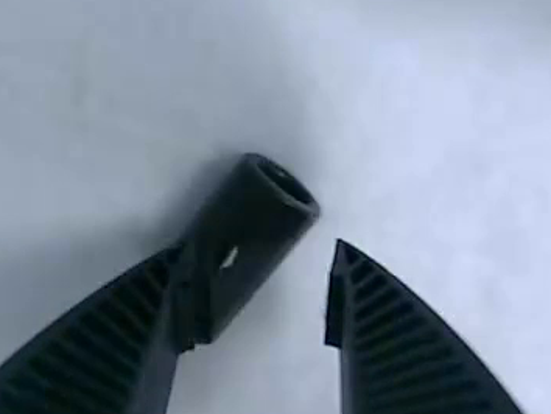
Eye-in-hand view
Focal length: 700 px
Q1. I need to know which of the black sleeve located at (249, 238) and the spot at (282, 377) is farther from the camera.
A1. The spot at (282, 377)

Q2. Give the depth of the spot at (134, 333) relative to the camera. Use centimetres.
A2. 11 cm

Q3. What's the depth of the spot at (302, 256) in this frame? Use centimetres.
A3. 15 cm

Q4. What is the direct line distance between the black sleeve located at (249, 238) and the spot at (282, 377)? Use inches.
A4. 2 in

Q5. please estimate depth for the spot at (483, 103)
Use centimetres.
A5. 14 cm

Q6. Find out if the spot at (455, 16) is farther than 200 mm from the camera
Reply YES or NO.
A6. NO

